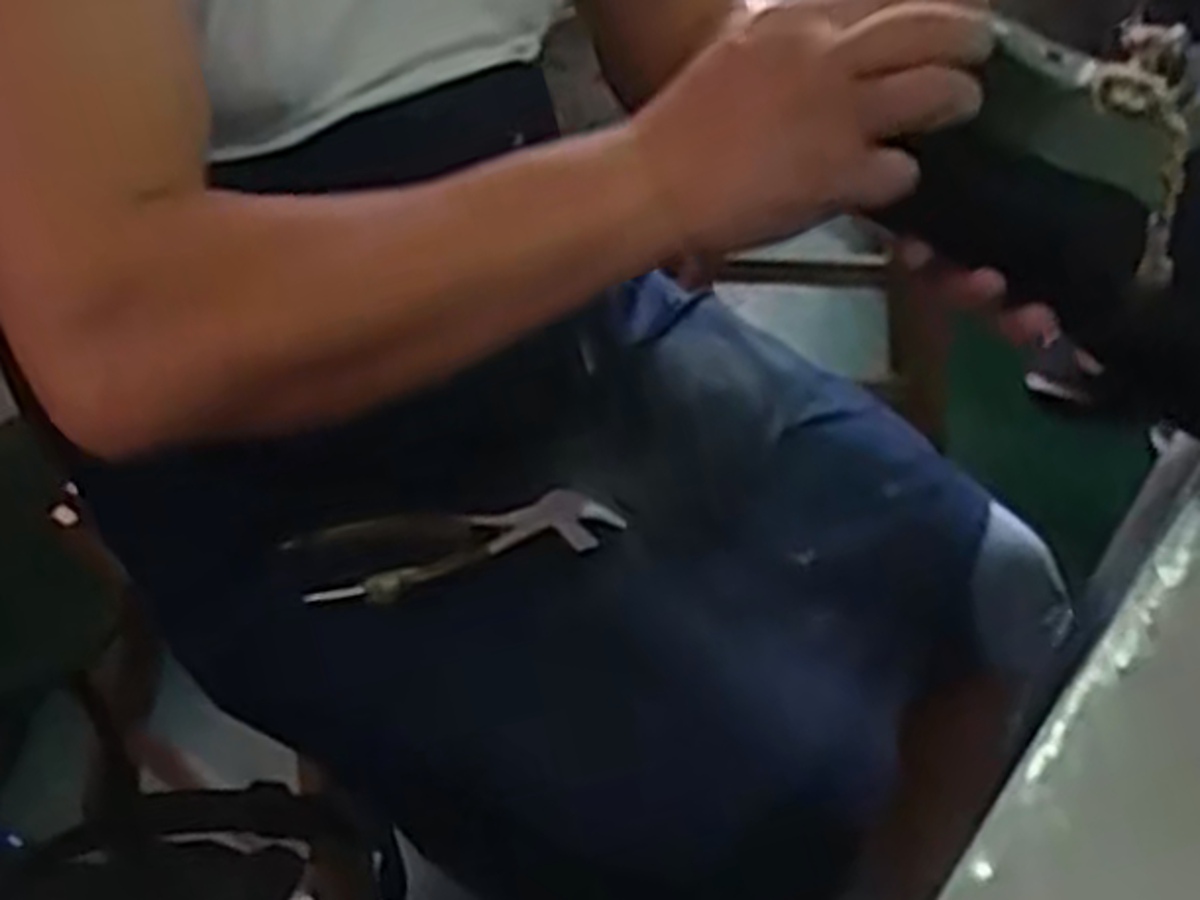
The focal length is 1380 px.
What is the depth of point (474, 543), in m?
0.723
